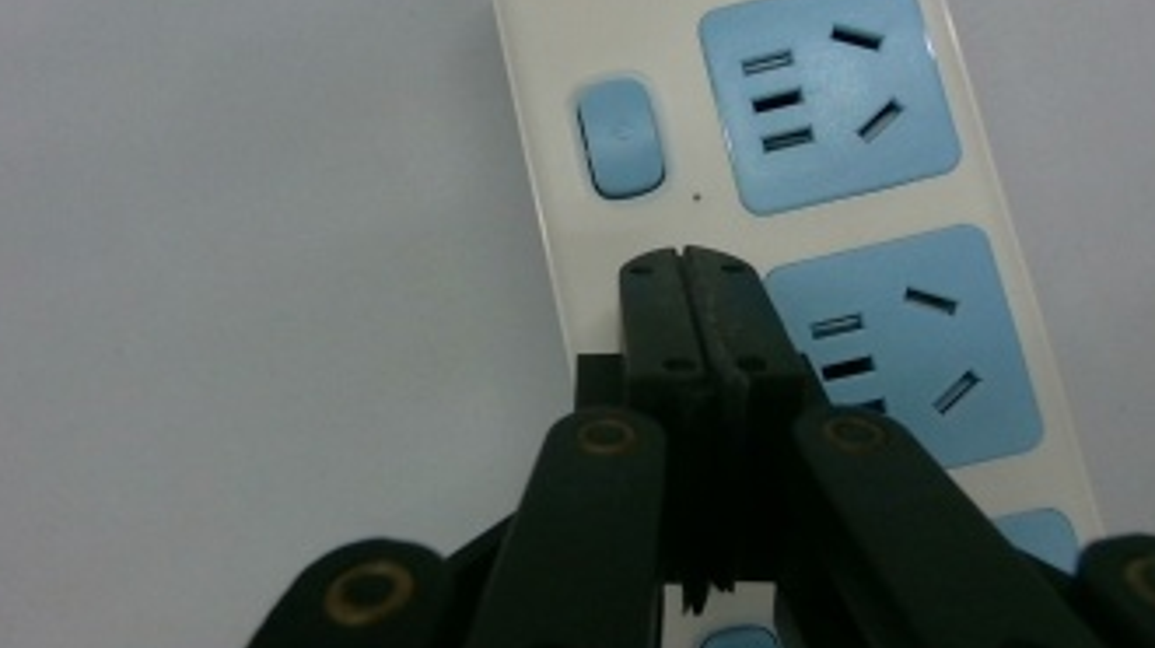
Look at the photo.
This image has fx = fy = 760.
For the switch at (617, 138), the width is 0.011 meters.
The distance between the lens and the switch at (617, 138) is 0.118 meters.
